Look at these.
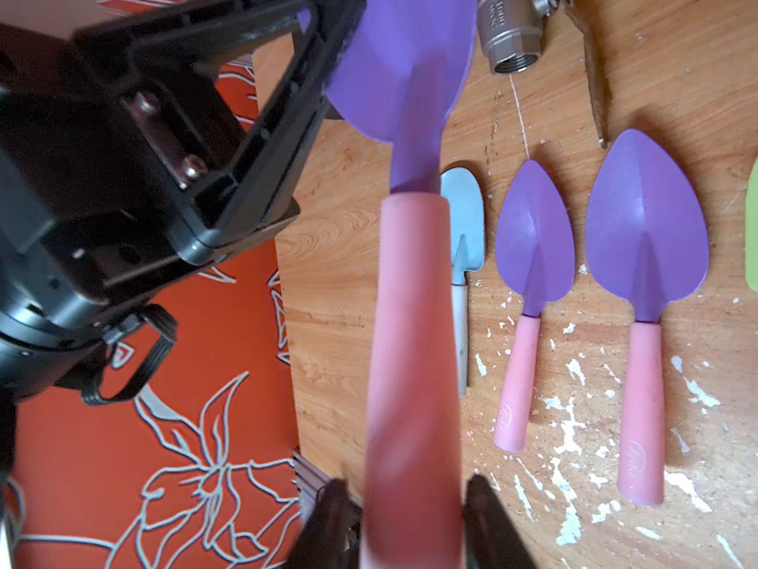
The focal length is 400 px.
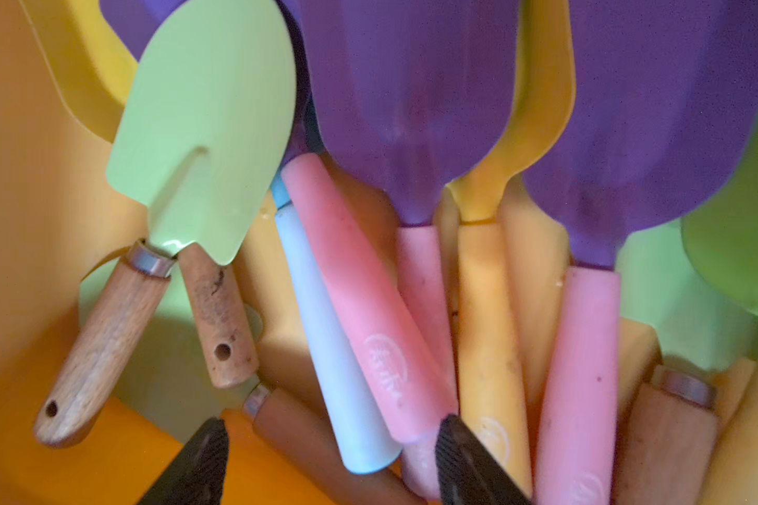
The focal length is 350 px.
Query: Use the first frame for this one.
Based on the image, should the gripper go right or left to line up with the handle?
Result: right
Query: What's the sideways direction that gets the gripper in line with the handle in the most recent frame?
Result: right
